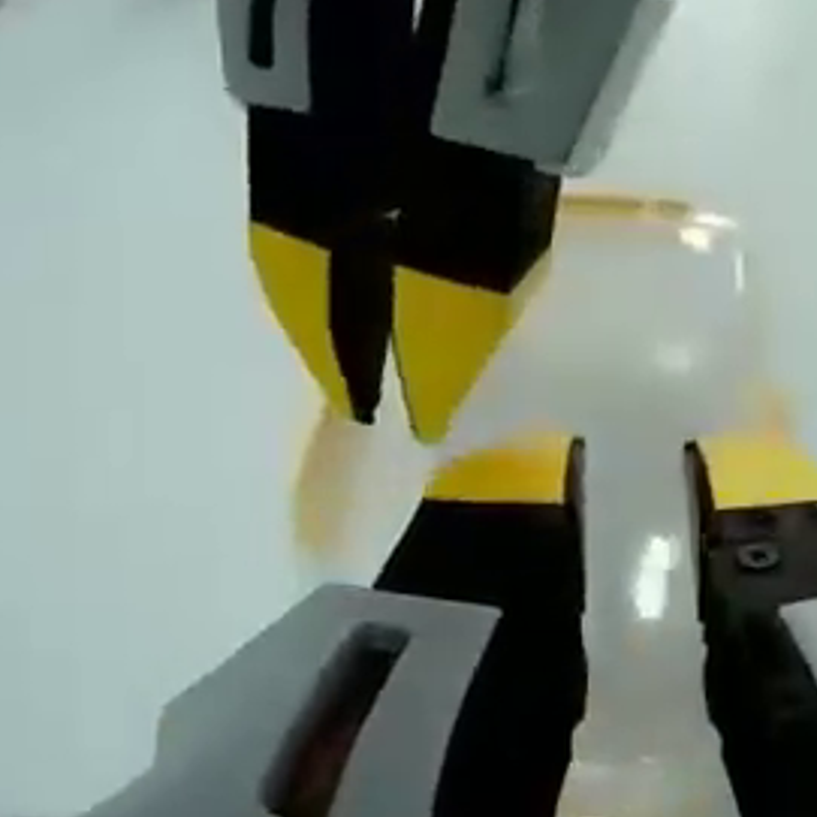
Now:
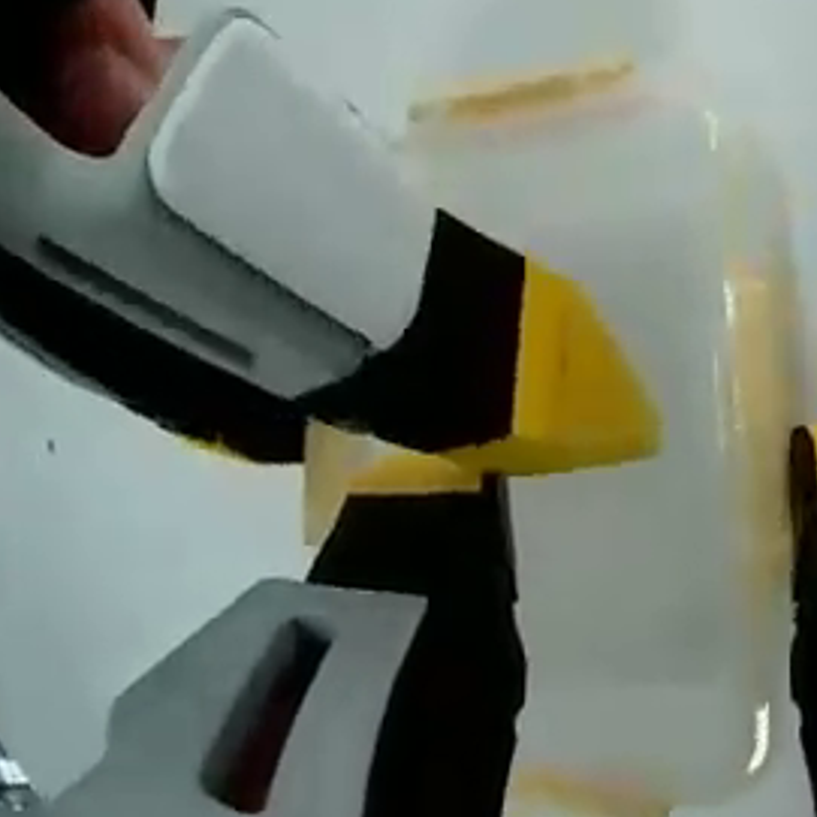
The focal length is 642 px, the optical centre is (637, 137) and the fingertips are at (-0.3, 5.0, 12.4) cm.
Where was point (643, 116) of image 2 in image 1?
[693, 247]
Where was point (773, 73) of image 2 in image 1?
[784, 242]
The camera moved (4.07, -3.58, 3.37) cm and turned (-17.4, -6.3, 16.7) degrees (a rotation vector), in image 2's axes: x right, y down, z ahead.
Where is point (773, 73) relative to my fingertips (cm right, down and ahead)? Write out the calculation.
Match in image 1: (784, 242)
Lens distortion: small
Corrected for the turn = (784, 242) rotated by (17.4, 6.3, -16.7) degrees = (858, -11)
Disparity in x = 858 - 773 = 85 px
Pixels from centre = 858 - 637 = 221 px
Depth = (focal length * move right - pixels from centre * move ahead) / disparity = (642 * 4.07 - 221 * 3.37) / 85 = (2612.94 - 744.77) / 85 = 1868.17 / 85 = 22.0 cm
Right of the camera = (x - centre x) * depth / focal length = (773 - 637) * 22.0 / 642 = 4.7 cm
Down from the camera = (y - centre y) * depth / focal length = (73 - 137) * 22.0 / 642 = -2.2 cm
Offset = (right, down, depth) - fingertips = (4.7, -2.2, 22.0) - (-0.3, 5.0, 12.4) = (5.0, -7.2, 9.6) cm
Would the fingertips close on that exact spot? no
